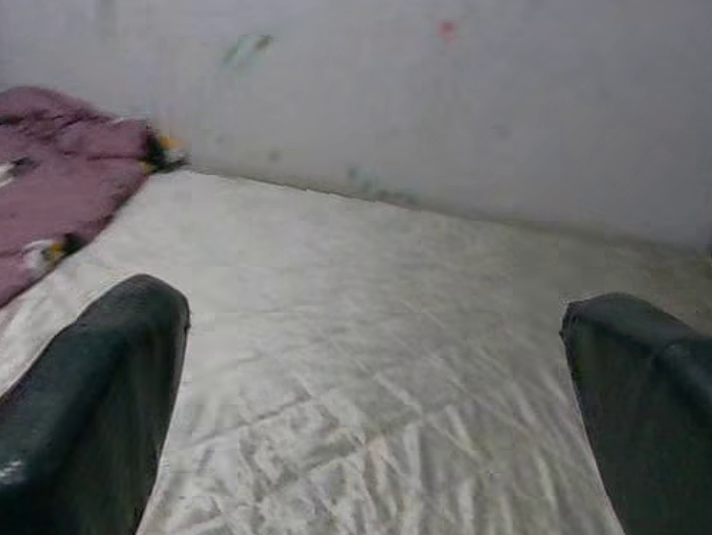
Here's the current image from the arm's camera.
Q: Quick sanity check: the surface at (525, 488) more than 300 millimetres out from the camera?
A: yes
Q: Please report the distance between the lens and the surface at (161, 532). [millimetres] Digits only.
A: 529
Q: What's the range from the camera to the surface at (515, 354) (millimetres)? Digits only.
A: 897
Q: Identify whichever of the surface at (586, 514) and the surface at (457, 402) lies farther from the camera.
A: surface at (457, 402)
Q: camera to the surface at (108, 372) distance pls
[millimetres] Digits only.
A: 67
Q: How far away does the surface at (593, 508) sit from the point where this was shot (millimetres)? Digits only.
A: 649
